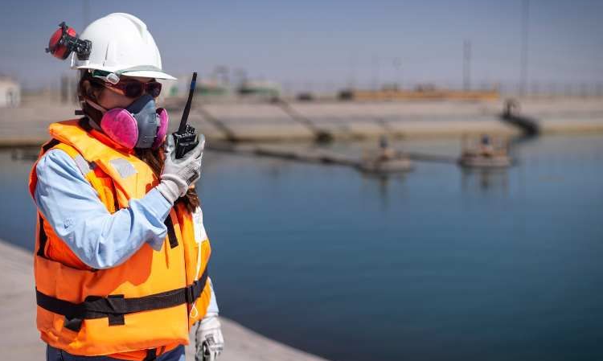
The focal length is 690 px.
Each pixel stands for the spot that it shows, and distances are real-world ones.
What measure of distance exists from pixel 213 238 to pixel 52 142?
1290 centimetres

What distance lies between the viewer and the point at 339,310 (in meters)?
9.58

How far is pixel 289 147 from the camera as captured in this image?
4160cm

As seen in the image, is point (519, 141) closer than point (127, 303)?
No

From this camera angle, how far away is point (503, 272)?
39.6 ft

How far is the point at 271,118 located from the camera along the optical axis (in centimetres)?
5199

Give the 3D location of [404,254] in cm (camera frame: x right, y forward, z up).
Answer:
(204, 1374, -147)

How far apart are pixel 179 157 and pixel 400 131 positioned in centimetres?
5275

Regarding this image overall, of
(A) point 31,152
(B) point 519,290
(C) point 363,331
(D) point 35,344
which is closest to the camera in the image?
(D) point 35,344

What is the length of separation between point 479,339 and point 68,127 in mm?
7148

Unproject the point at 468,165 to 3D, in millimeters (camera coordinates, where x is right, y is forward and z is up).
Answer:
(7171, 29686, 657)

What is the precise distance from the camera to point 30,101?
59.8 meters

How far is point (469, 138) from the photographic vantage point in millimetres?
52414

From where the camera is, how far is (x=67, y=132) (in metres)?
2.34

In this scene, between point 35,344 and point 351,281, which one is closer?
point 35,344

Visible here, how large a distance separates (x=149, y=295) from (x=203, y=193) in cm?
2054

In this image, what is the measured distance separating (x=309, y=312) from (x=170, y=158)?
736 centimetres

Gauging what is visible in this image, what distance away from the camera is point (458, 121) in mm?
58351

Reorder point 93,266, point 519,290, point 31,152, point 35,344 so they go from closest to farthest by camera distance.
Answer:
point 93,266, point 35,344, point 519,290, point 31,152

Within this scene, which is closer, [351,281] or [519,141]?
[351,281]

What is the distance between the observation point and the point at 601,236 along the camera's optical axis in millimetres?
15818

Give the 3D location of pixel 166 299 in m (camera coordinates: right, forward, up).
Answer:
(-0.47, 2.41, -0.42)

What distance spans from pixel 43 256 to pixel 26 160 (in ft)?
105
